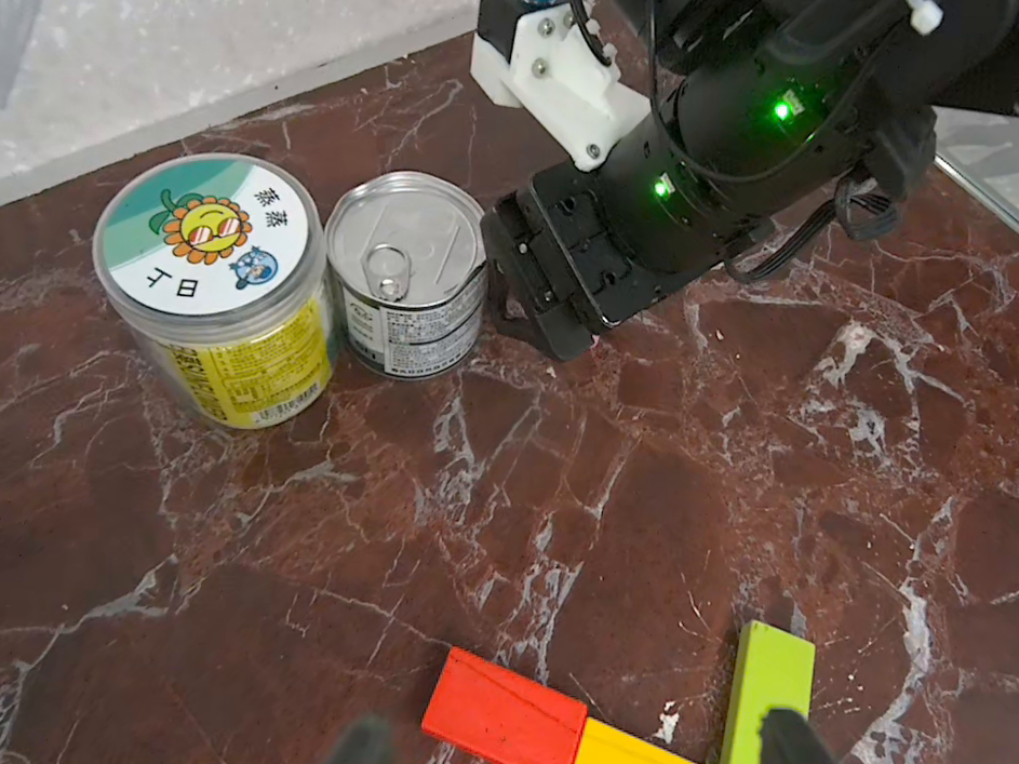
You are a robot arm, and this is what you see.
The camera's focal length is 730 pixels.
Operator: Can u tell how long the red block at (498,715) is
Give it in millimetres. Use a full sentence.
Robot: The true length of the red block at (498,715), not its pixel size, is 60 millimetres.
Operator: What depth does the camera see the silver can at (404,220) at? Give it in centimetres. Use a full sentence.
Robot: The silver can at (404,220) is at a depth of 34.4 centimetres.
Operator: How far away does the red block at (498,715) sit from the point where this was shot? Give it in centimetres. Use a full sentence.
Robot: The camera is separated from the red block at (498,715) by 28.5 centimetres.
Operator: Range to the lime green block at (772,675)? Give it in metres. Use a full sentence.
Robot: The estimated depth of the lime green block at (772,675) from the camera is 0.310 metres.
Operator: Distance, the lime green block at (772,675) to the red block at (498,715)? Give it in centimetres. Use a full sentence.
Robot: Taking depth into account, the lime green block at (772,675) and the red block at (498,715) are 11.7 centimetres apart.
